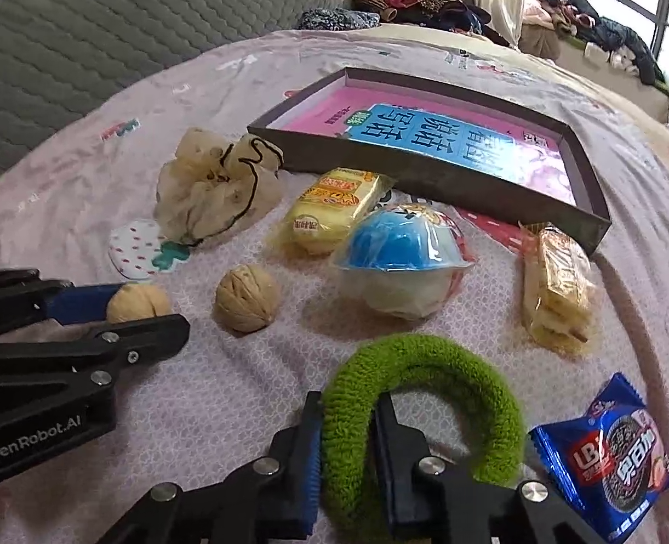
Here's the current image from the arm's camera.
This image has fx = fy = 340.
the blue cookie packet at [610, 458] vs the spot at pixel [513, 357], which is further away the spot at pixel [513, 357]
Find the distance between the spot at pixel [504, 465] and the camera. roughly 8.9 centimetres
whats closer to the camera the spot at pixel [450, 54] or the spot at pixel [442, 343] the spot at pixel [442, 343]
